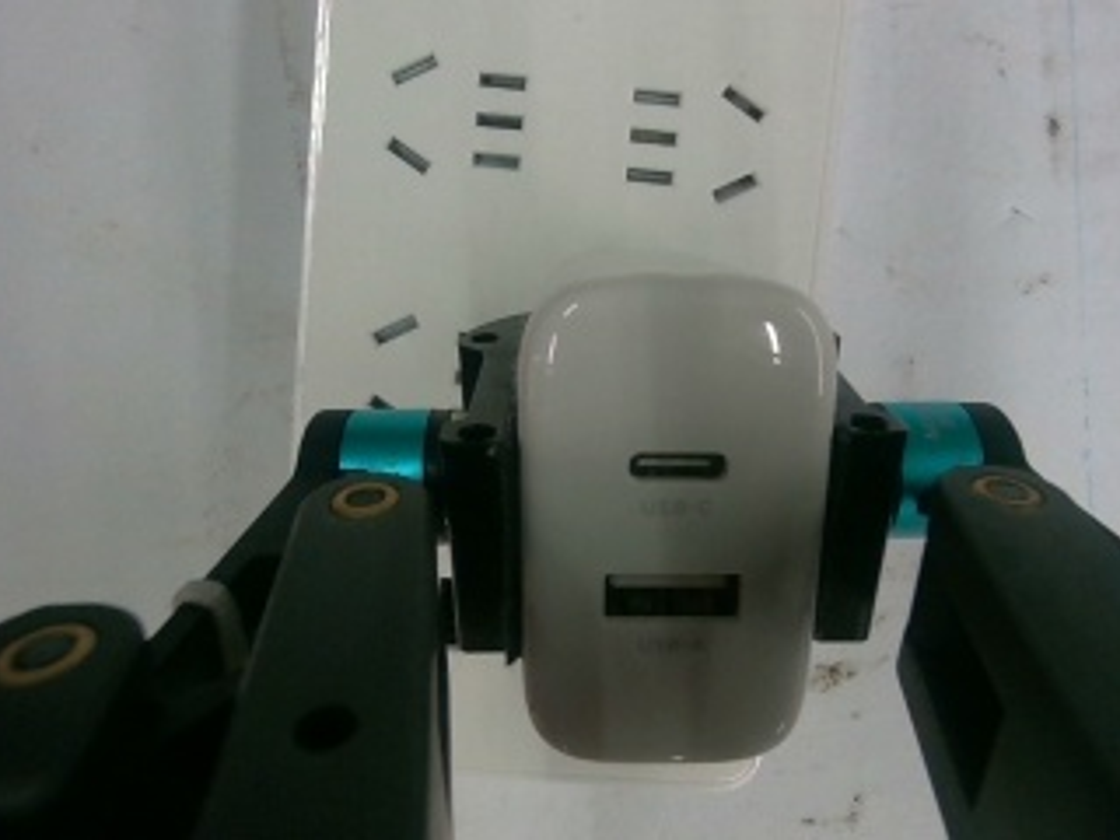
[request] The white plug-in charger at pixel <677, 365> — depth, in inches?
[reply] ~3.2in
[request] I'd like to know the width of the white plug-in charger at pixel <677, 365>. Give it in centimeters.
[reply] ~3.4cm
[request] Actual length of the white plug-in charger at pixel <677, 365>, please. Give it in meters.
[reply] ~0.057m
